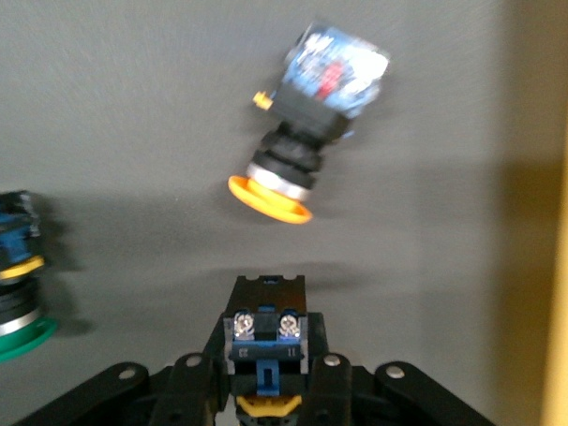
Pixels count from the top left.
which of the point at (143, 154) and the point at (377, 396) does the camera see from farther away
I'd go with the point at (143, 154).
which of the point at (217, 4) and the yellow button seen at (264, 355) does the camera see from farther away
I'd go with the point at (217, 4).
which of the point at (519, 344) and the point at (305, 59) does the camera see from farther away
I'd go with the point at (519, 344).
Does the point at (35, 337) sit beyond the 7.5 cm mark from the camera?
yes
Range to the point at (431, 204)? Give it in cm. Round it.
18 cm.
Measure how far the point at (35, 337) and the yellow button seen at (264, 355) are from each other. Give it in cm. Round it.
The distance is about 14 cm.
How much is the distance from the point at (143, 154) to the point at (519, 344)? Give it in cm. Round it.
approx 23 cm
